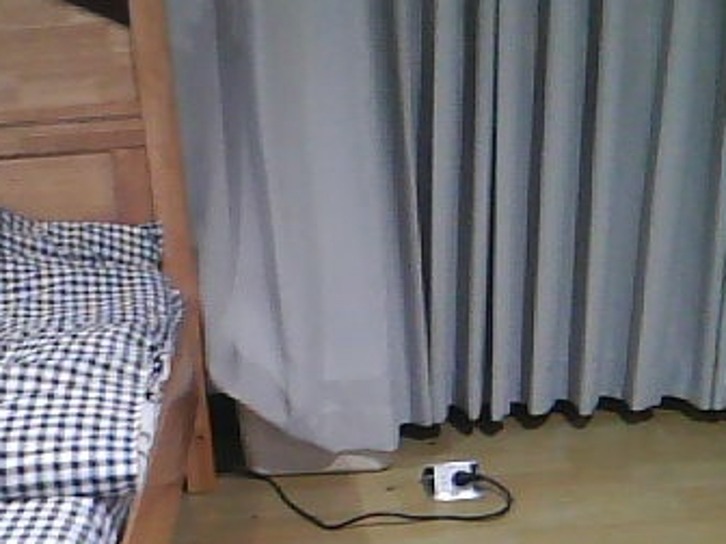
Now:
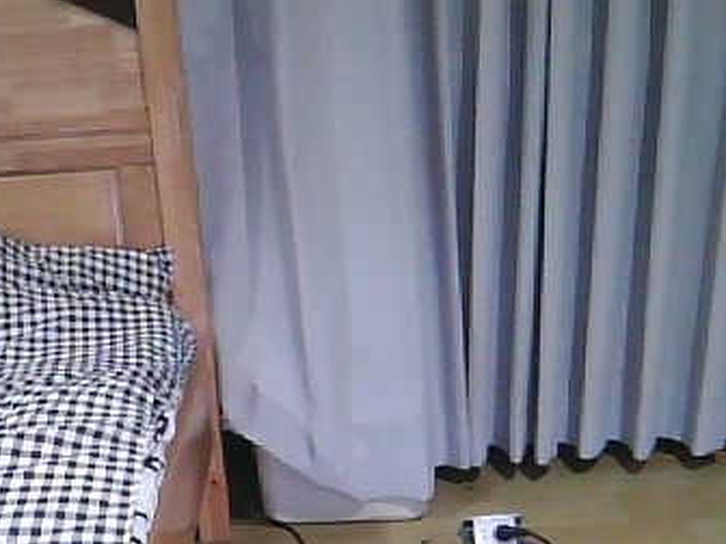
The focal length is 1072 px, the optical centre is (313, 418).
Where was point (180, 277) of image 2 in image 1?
[169, 249]
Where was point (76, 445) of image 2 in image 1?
[88, 374]
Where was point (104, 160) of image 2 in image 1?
[101, 144]
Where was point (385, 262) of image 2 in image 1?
[352, 236]
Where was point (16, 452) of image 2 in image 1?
[38, 379]
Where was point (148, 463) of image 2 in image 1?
[147, 394]
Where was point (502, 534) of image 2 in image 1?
[459, 479]
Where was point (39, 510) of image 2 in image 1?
[61, 422]
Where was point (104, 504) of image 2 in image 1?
[114, 418]
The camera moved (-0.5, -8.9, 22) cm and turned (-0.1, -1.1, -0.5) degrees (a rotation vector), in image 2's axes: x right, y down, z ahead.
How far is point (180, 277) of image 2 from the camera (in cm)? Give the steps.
Match in image 1: (169, 249)
Lens distortion: small
Corrected for the turn = (169, 249) rotated by (0.1, 1.1, 0.5) degrees = (191, 246)
Parallax in y = 246 − 277 = -31 px
Pixels from centre = 246 − 418 = -172 px
Depth = (focal length × move down − pixels from centre × move ahead) ÷ parallax = (1072 × (-8.9) − (-172) × 22) ÷ (-31) = (-9540.8 − (-3784)) ÷ (-31) = -5756.8 ÷ (-31) = 185.7 cm
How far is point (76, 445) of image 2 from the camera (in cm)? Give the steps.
Match in image 1: (88, 374)
Lens distortion: small
Corrected for the turn = (88, 374) rotated by (0.1, 1.1, 0.5) degrees = (110, 370)
Parallax in y = 370 − 445 = -75 px
Pixels from centre = 370 − 418 = -48 px
Depth = (focal length × move down − pixels from centre × move ahead) ÷ parallax = (1072 × (-8.9) − (-48) × 22) ÷ (-75) = (-9540.8 − (-1056)) ÷ (-75) = -8484.8 ÷ (-75) = 113.1 cm
